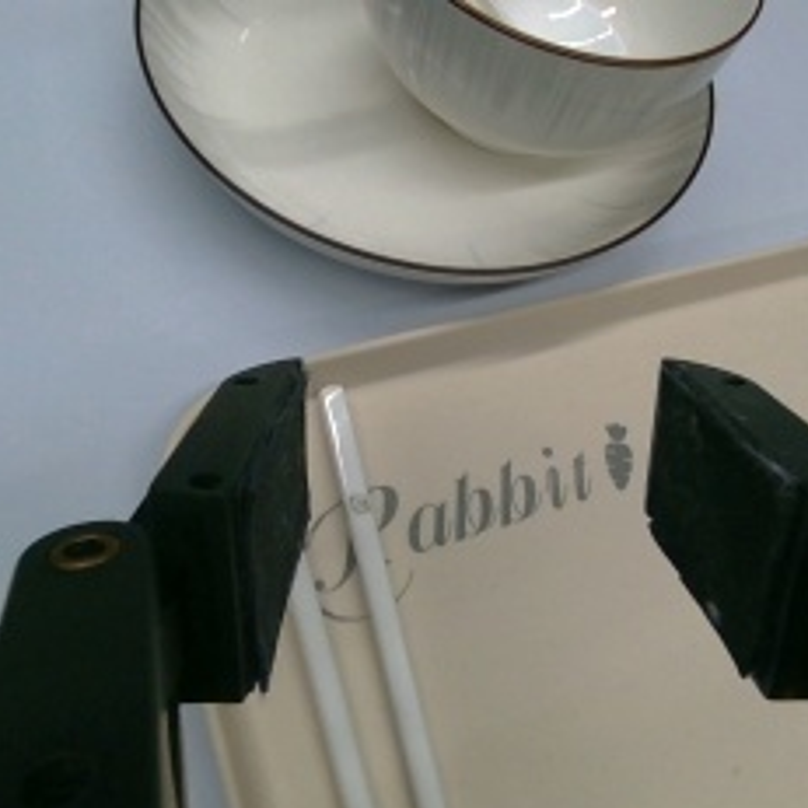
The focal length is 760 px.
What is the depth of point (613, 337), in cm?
23.4
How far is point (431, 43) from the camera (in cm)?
19.3
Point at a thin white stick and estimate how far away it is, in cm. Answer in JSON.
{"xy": [334, 400], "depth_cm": 20.6}
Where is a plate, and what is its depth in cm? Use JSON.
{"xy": [299, 120], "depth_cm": 24.3}
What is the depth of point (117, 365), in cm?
20.6
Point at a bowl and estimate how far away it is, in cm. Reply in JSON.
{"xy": [557, 78], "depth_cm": 18.7}
